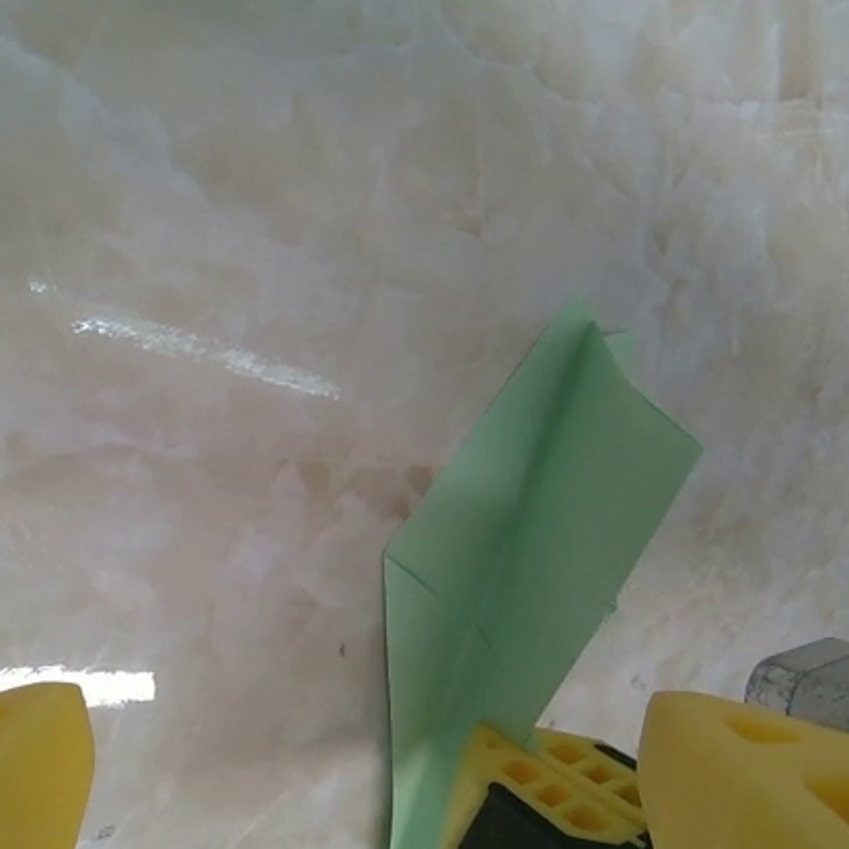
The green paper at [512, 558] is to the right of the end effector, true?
yep
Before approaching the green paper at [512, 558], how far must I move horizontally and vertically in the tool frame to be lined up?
right: 47 mm, then down: 80 mm
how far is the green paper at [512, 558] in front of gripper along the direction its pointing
approx. 148 mm
